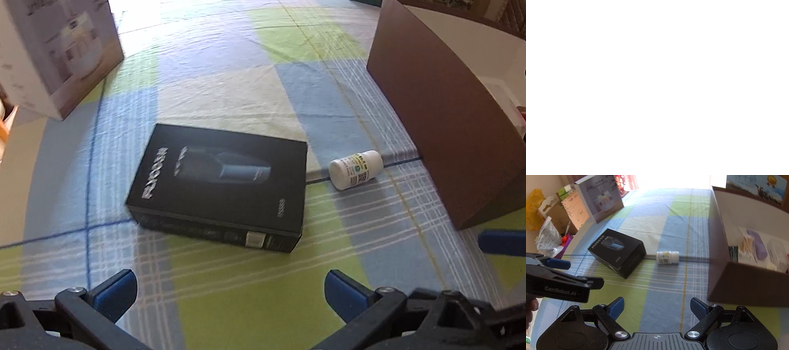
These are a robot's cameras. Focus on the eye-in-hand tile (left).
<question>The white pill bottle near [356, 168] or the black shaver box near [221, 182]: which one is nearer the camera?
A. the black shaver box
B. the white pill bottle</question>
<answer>A. the black shaver box</answer>
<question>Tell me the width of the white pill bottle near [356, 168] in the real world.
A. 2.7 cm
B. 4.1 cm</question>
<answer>A. 2.7 cm</answer>
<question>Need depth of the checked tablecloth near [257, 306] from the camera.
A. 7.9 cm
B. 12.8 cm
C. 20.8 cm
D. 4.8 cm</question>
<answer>C. 20.8 cm</answer>
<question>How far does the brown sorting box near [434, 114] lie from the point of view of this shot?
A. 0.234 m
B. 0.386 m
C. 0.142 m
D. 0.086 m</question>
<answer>A. 0.234 m</answer>
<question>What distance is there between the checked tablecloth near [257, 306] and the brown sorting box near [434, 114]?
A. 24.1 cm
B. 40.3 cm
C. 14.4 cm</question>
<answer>A. 24.1 cm</answer>
